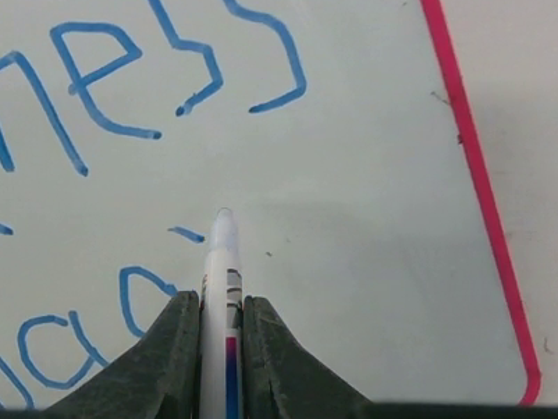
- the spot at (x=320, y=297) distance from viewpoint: 0.241 m.
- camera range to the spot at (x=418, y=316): 0.250 m.
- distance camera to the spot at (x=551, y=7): 0.363 m.
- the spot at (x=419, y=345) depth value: 0.256 m.
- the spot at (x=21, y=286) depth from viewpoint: 0.224 m.
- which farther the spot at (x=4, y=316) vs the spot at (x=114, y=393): The spot at (x=4, y=316).
